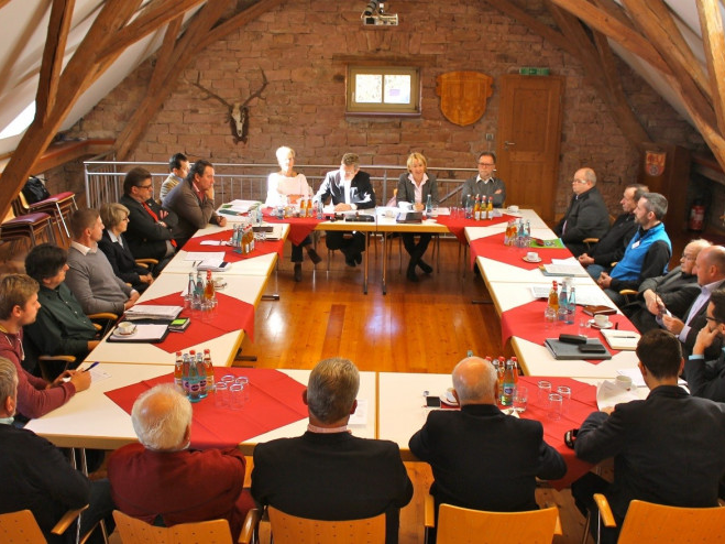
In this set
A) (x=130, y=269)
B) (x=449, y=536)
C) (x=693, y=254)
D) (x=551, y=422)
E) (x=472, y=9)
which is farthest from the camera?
(x=472, y=9)

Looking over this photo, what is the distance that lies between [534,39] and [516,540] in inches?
341

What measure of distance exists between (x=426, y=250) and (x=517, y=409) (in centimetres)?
501

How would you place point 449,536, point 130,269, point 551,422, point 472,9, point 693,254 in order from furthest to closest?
point 472,9 > point 130,269 > point 693,254 > point 551,422 > point 449,536

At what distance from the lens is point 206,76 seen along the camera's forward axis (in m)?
10.4

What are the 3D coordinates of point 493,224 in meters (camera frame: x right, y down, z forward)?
(1.23, -0.45, 7.17)

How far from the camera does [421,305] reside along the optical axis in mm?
6987

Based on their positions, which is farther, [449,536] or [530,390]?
[530,390]

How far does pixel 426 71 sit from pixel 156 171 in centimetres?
407

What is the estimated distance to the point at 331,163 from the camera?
10646 mm

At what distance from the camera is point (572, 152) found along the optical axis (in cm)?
1052

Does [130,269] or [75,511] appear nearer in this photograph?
[75,511]

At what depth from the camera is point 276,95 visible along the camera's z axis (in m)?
10.4

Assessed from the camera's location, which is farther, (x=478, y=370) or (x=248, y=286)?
(x=248, y=286)

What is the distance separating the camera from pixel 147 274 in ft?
19.7

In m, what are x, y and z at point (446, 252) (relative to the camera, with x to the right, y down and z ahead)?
(0.96, -0.22, 8.79)

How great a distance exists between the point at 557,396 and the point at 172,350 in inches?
79.0

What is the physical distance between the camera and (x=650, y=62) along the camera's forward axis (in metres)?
6.85

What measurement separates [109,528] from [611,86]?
8.77 meters

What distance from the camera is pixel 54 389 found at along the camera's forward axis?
3.48m

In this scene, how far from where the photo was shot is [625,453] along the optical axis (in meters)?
3.01

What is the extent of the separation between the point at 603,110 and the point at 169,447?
29.8 ft

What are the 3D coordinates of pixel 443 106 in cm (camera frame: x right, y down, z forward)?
(110, -225, 1035)
